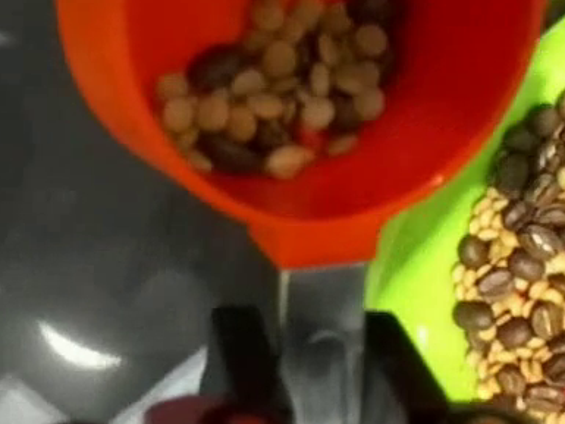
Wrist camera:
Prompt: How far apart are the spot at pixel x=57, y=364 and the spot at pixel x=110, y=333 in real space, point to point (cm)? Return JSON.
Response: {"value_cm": 1.8}

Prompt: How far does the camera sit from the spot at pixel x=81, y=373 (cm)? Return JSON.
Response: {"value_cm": 30.9}

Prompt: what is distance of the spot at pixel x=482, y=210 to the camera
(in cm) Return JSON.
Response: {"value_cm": 30.3}

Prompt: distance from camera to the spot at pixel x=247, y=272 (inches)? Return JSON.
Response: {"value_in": 12.2}

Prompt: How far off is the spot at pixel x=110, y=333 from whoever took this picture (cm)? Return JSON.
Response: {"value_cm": 30.8}

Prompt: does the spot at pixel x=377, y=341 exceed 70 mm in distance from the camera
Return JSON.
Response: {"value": true}

